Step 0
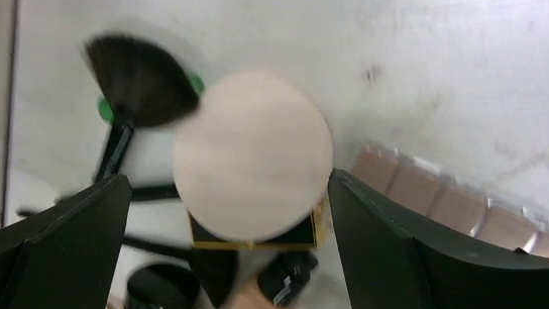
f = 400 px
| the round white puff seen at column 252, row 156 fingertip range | 0.052m. |
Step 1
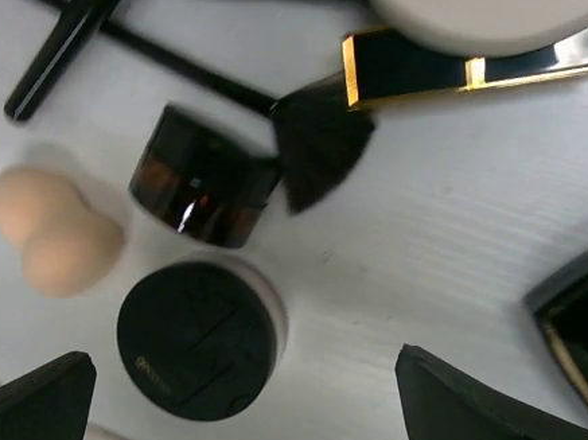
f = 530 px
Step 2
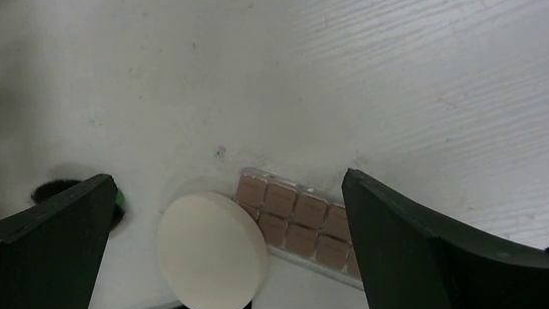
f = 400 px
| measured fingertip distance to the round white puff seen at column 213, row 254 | 0.145m. |
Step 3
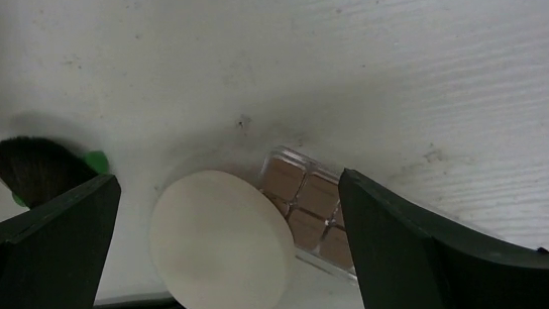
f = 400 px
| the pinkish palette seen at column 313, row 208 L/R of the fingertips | Right. |
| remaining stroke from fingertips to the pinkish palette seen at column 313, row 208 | 0.020m. |
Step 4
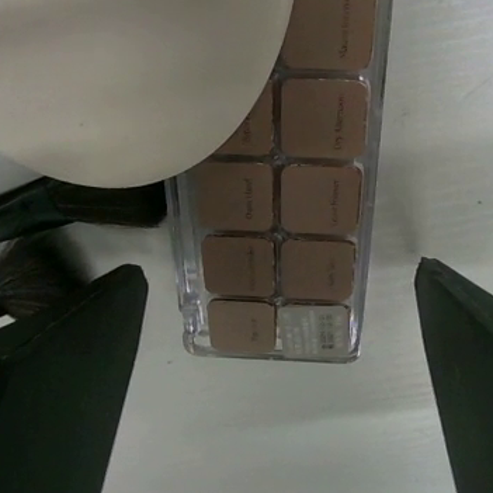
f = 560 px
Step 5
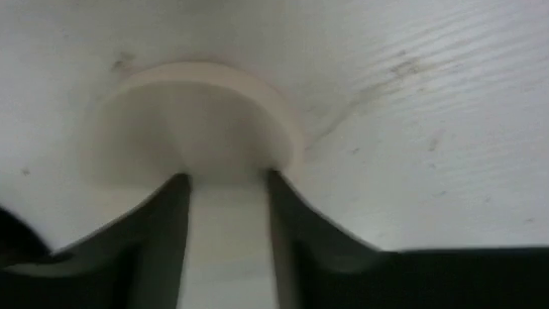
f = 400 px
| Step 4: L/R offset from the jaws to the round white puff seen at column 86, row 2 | 0.036m left. |
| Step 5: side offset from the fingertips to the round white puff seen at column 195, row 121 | 0.012m left. |
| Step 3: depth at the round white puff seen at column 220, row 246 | 0.217m. |
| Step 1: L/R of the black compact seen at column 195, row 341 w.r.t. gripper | Left. |
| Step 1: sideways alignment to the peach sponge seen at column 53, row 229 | 0.073m left. |
